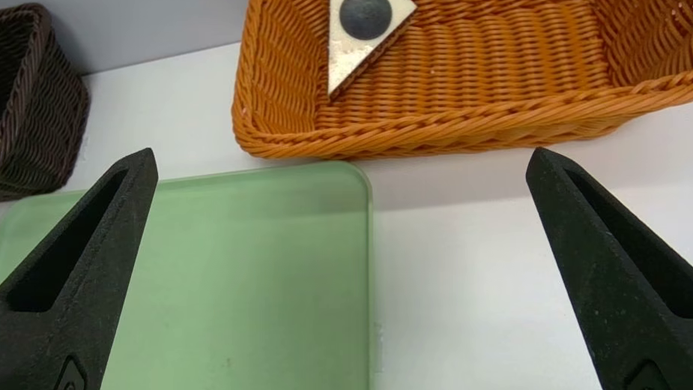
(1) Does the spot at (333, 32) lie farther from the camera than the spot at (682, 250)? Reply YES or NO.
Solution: YES
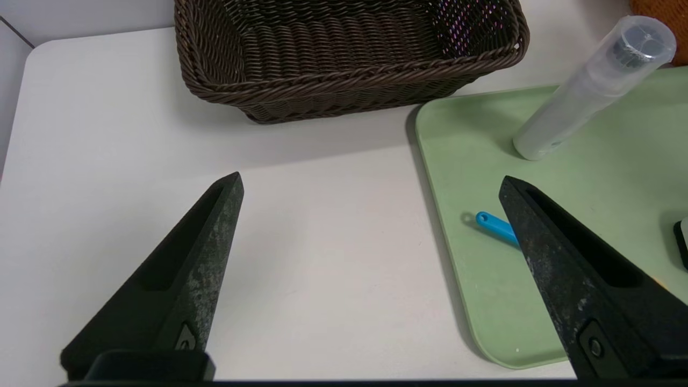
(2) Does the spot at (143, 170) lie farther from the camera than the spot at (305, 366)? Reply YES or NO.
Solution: YES
